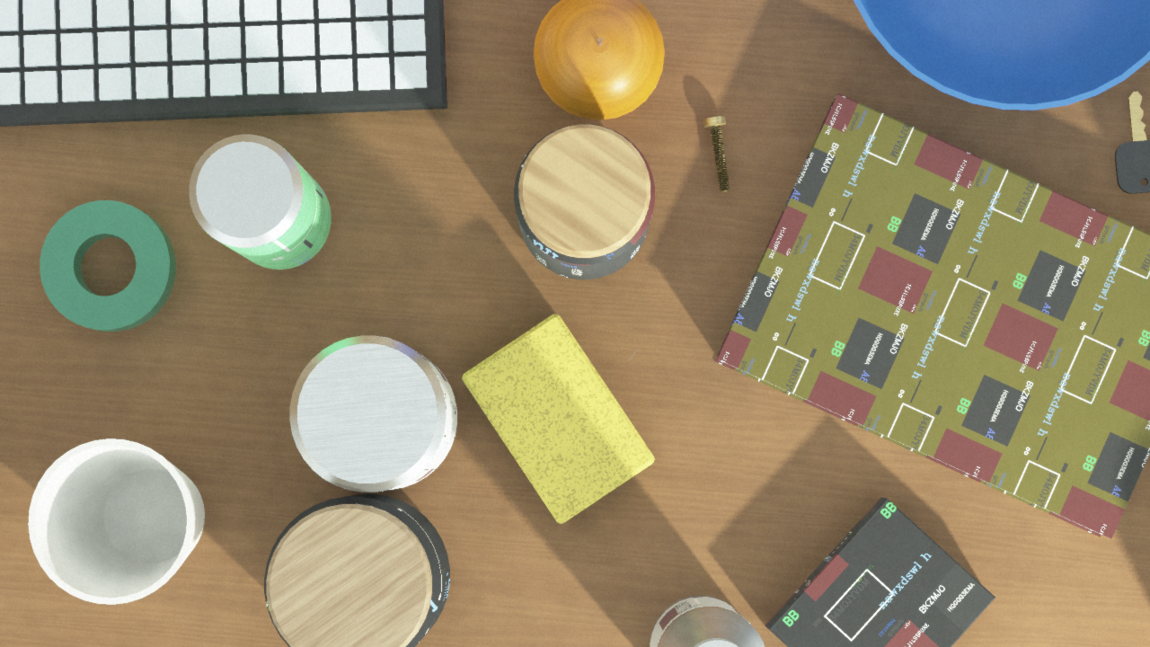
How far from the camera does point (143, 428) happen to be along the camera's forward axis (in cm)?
122.5

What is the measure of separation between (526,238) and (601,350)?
0.098m

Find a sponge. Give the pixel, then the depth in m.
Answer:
(558, 418), 1.196 m

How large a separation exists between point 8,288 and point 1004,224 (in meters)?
0.513

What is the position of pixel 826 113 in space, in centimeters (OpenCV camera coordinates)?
(13.1, -10.9, 123.3)

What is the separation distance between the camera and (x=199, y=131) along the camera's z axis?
1233 millimetres

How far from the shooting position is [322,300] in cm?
122.8

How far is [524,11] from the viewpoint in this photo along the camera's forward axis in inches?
48.69

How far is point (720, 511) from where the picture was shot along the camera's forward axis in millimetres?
1222

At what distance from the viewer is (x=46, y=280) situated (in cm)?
121.0

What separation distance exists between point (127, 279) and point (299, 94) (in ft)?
0.431

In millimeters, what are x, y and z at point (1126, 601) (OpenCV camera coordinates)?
(283, 143, 1219)

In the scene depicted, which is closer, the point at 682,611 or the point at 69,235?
the point at 682,611

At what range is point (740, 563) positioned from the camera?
4.003 feet

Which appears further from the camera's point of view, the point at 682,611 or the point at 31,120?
the point at 31,120

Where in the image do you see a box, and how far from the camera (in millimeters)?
(882,590), 1194 millimeters

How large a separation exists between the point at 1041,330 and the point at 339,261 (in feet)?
1.185

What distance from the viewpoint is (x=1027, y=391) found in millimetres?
1197
